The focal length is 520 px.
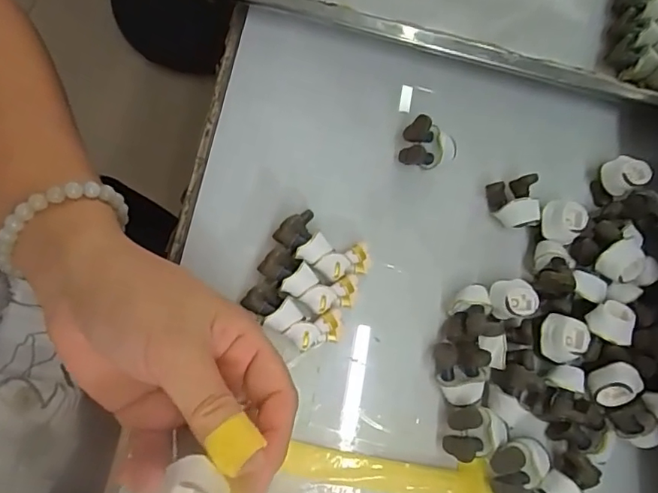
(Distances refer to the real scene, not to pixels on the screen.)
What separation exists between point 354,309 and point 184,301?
0.093 meters

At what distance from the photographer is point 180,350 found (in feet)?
0.642

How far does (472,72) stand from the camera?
0.304 metres

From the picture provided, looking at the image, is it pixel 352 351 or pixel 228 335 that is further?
pixel 352 351

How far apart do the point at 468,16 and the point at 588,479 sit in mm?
263

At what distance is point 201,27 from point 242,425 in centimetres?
114.0

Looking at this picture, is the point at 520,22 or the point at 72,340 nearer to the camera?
the point at 72,340

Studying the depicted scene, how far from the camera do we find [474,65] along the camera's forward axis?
0.988 feet

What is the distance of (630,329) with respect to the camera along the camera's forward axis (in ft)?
0.832

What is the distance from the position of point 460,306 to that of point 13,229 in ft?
0.686

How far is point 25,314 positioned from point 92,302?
12.6 cm

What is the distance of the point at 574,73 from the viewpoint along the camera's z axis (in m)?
0.298

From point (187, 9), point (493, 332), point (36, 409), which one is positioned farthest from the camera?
point (187, 9)

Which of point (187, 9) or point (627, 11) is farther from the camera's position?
point (187, 9)

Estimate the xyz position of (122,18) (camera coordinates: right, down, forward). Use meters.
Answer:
(-0.493, -0.544, 1.230)

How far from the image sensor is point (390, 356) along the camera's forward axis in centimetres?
26.6

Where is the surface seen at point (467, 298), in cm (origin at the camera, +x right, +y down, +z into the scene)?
(6.8, 2.6, 25.6)

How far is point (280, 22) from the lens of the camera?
0.297 meters

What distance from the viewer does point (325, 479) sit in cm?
24.4

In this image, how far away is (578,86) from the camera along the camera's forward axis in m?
0.304

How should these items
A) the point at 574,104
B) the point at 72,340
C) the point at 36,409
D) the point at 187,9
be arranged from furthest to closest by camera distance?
the point at 187,9
the point at 574,104
the point at 36,409
the point at 72,340

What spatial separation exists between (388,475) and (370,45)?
23.0 cm

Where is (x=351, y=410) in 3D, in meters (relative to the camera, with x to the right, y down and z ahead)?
(0.011, 0.082, 0.258)
